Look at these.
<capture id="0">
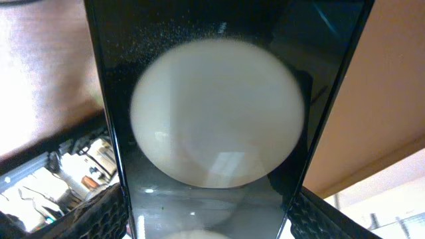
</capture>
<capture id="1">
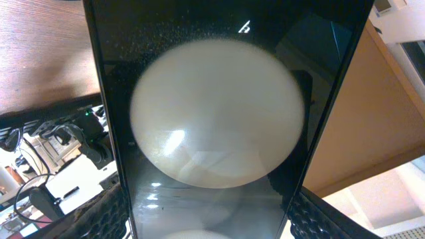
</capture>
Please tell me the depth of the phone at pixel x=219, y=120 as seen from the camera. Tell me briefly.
Depth: 6.9 centimetres.

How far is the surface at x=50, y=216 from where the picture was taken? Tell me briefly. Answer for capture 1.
That's 56.1 centimetres.

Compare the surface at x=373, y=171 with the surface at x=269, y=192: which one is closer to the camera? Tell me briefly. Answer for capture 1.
Closer: the surface at x=269, y=192

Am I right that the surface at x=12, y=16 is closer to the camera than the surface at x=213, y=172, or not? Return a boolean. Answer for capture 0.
false

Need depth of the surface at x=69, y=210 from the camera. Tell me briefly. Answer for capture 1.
56.5 centimetres or so.

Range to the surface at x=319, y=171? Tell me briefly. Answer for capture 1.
The depth is 91.0 centimetres.

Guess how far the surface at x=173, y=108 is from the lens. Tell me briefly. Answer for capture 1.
Roughly 6.7 centimetres from the viewpoint.

